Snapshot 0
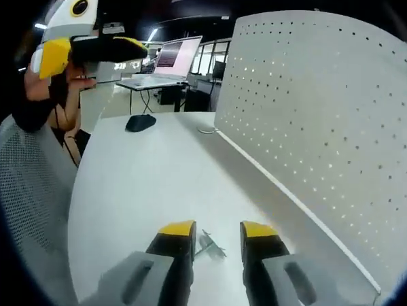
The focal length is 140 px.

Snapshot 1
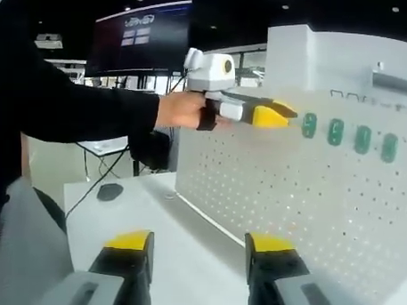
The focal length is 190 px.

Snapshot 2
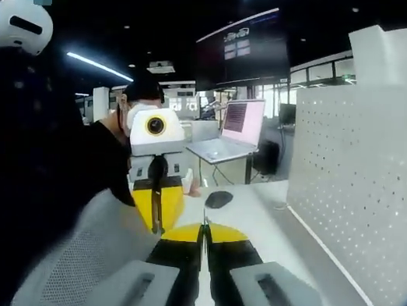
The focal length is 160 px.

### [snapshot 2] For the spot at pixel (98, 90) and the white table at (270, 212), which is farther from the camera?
spot at pixel (98, 90)

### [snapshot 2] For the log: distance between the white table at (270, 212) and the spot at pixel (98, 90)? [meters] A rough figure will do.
6.48

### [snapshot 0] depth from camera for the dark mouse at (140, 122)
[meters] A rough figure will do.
0.37

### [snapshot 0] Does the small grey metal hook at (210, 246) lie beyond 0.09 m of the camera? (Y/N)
Y

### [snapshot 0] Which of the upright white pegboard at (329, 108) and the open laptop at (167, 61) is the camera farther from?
open laptop

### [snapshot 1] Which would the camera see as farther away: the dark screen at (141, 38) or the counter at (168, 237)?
dark screen

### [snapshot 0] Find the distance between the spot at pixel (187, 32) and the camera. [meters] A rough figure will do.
0.58

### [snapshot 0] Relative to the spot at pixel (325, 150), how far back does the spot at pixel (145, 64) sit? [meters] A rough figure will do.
3.60

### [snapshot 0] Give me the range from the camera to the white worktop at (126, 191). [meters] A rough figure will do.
0.20

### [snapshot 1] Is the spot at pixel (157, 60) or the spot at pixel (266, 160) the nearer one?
spot at pixel (266, 160)

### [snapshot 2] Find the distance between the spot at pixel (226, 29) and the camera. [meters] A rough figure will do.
0.68

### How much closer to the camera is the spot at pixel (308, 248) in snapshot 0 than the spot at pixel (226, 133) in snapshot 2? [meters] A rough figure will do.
0.83

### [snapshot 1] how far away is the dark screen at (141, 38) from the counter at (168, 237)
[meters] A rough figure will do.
0.79

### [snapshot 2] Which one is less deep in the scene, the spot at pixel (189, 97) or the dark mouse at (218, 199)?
dark mouse at (218, 199)

